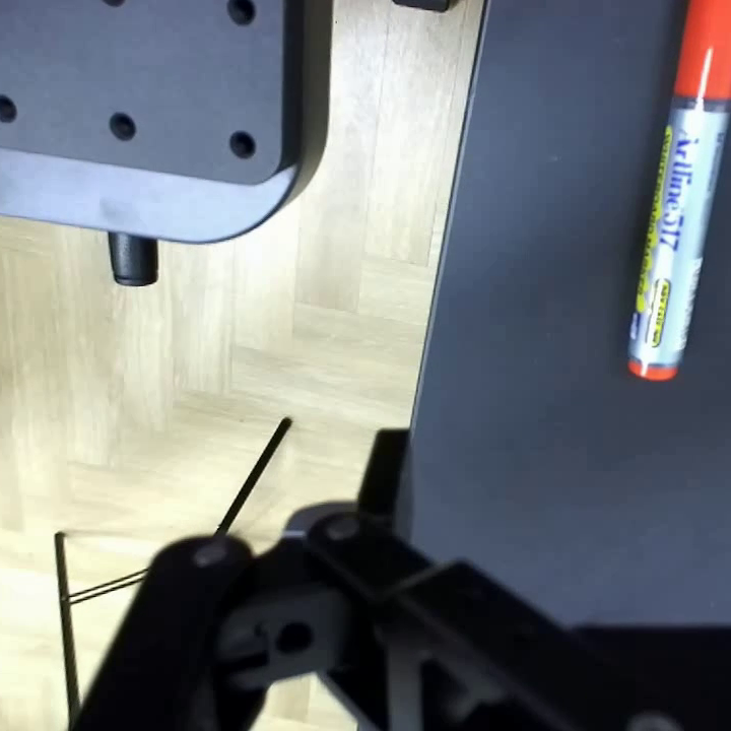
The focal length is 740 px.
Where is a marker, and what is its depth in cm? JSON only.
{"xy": [682, 238], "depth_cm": 23.8}
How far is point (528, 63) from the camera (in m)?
0.235
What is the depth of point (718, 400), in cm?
28.3
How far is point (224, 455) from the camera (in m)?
1.213
